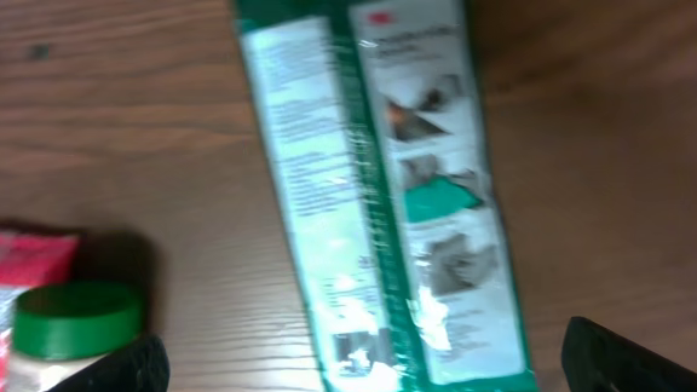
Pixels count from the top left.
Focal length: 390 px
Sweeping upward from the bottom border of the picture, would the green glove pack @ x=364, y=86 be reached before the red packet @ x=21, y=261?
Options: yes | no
no
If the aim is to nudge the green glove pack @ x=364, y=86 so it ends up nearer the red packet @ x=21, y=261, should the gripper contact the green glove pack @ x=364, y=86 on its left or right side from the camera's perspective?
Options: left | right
right
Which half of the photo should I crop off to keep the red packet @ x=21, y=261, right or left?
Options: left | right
right
